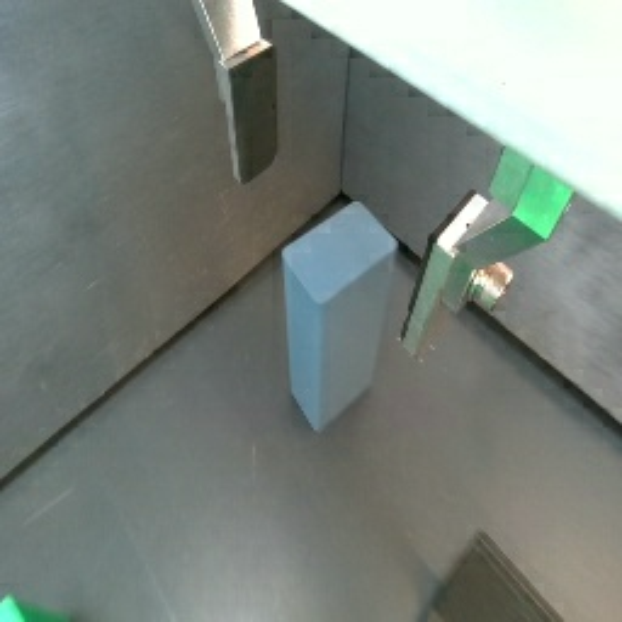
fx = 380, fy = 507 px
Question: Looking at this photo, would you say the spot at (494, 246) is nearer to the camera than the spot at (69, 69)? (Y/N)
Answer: Y

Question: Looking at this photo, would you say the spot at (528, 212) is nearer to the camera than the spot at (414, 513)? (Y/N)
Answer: Y

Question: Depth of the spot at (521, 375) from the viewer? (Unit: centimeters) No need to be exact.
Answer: Roughly 27 centimeters from the viewpoint.

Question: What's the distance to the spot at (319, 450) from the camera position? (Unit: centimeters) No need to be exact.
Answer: Roughly 24 centimeters.

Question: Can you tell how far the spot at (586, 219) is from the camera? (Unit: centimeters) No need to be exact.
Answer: The spot at (586, 219) sits about 25 centimeters away.

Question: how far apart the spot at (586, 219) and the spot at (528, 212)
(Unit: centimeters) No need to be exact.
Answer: About 21 centimeters apart.

